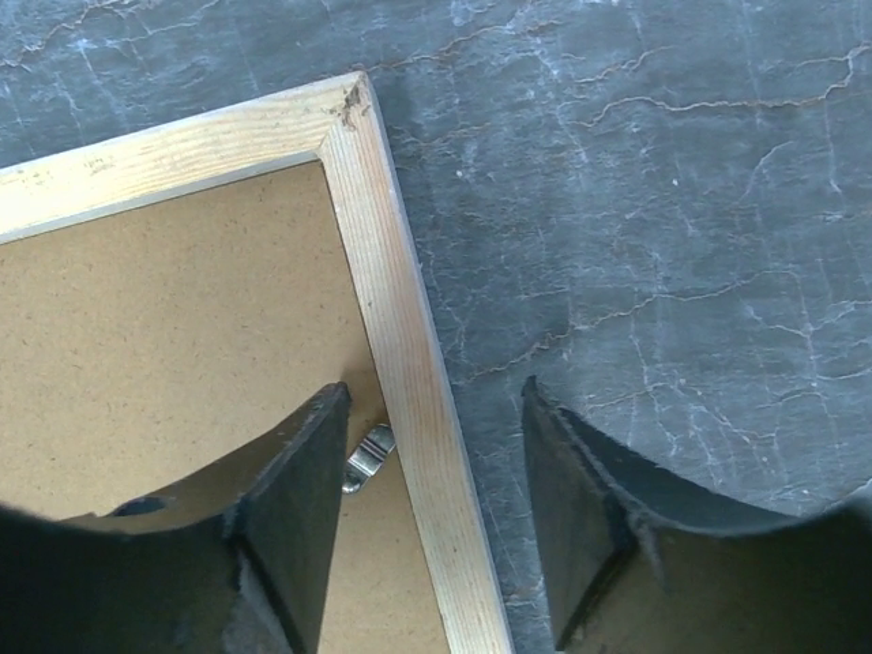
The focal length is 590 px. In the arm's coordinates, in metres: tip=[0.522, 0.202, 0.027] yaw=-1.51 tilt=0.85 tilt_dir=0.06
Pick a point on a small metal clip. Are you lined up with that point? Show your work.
Small metal clip: at (378, 443)
Spot straight below the gripper: (435, 395)
Offset right in the image: about -0.016 m
Offset up in the image: about -0.014 m
Image right, in the arm's axes = (cos(yaw), sin(yaw)) = (cos(-1.51), sin(-1.51)) = (0.061, -0.998)
Image up, in the arm's axes = (-sin(yaw), cos(yaw)) = (0.998, 0.061)
Move = offset right * image right + offset up * image up = -0.016 * (0.061, -0.998) + (-0.014) * (0.998, 0.061) = (-0.015, 0.015) m
New position = tip + move = (0.522, 0.202) + (-0.015, 0.015) = (0.507, 0.217) m
Length of the move = sqrt((-0.015)^2 + 0.015^2) = 0.021 m
Lined up (within 0.02 m)? 0.021 >= 0.02, so no
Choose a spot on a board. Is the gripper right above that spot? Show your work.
Board: at (161, 316)
Spot straight below the gripper: (435, 395)
Offset right in the image: about -0.073 m
Offset up in the image: about 0.020 m
Image right, in the arm's axes = (cos(yaw), sin(yaw)) = (cos(-1.51), sin(-1.51)) = (0.061, -0.998)
Image up, in the arm's axes = (-sin(yaw), cos(yaw)) = (0.998, 0.061)
Move = offset right * image right + offset up * image up = -0.073 * (0.061, -0.998) + 0.020 * (0.998, 0.061) = (0.016, 0.074) m
New position = tip + move = (0.522, 0.202) + (0.016, 0.074) = (0.538, 0.276) m
Length of the move = sqrt(0.016^2 + 0.074^2) = 0.076 m
Lined up (within 0.02 m)? 0.076 >= 0.02, so no
